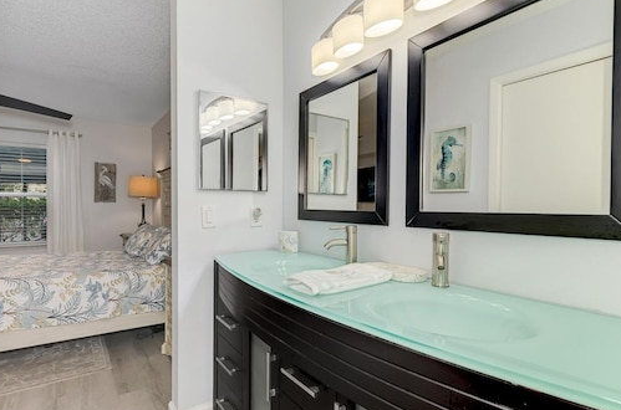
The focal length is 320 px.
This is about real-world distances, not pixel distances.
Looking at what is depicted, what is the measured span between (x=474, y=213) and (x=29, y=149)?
5167mm

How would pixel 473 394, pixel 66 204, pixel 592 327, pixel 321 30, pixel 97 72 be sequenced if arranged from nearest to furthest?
pixel 473 394
pixel 592 327
pixel 321 30
pixel 97 72
pixel 66 204

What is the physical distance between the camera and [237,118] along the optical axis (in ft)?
5.91

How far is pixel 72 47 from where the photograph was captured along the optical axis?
7.87 ft

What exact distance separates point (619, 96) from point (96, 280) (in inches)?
115

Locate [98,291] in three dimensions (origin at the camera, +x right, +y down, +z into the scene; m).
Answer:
(-1.62, 0.66, 2.30)

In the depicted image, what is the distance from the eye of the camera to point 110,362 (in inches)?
89.9

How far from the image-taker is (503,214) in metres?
1.04

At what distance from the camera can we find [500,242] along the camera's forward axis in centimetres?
105

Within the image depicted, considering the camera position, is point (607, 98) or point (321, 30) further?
point (321, 30)

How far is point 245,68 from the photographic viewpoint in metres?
1.83

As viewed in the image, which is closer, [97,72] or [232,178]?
[232,178]

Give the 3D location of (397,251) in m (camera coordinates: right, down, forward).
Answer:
(0.34, 0.19, 1.34)

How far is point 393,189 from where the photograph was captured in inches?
53.2

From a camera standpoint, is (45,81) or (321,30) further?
(45,81)

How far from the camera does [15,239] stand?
386cm

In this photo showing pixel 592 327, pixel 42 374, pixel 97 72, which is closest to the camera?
pixel 592 327

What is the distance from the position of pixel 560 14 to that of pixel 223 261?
4.83 ft

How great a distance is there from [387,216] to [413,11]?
79 centimetres

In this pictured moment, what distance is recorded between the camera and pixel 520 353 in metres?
0.61

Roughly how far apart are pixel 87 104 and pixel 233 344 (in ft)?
12.5

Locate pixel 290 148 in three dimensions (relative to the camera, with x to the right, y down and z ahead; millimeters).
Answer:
(-128, -335, 1906)

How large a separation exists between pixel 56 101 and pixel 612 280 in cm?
484
